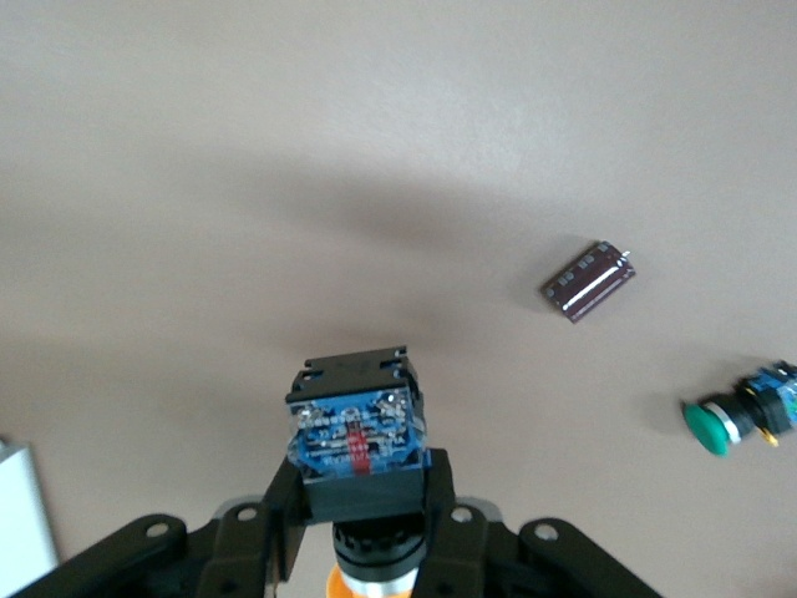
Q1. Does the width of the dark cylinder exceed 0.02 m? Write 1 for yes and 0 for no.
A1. 1

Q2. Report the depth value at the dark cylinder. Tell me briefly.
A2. About 0.307 m from the camera.

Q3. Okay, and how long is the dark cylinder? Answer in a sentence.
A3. I'd put the dark cylinder at 0.055 m.

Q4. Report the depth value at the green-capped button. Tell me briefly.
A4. About 0.329 m from the camera.

